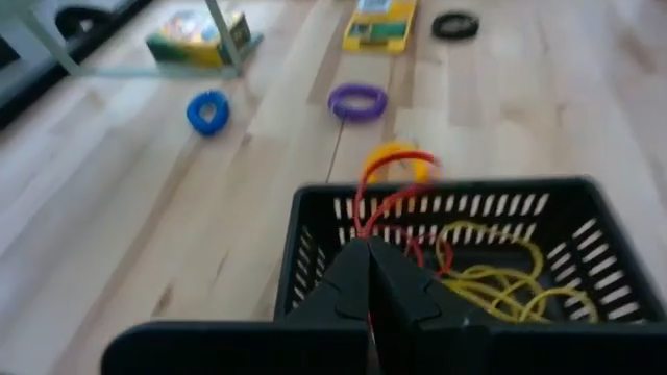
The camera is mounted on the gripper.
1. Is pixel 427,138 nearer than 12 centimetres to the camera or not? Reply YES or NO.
NO
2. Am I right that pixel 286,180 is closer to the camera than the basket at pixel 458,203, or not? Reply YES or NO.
NO
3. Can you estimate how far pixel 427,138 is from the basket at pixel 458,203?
Looks like 109 millimetres.
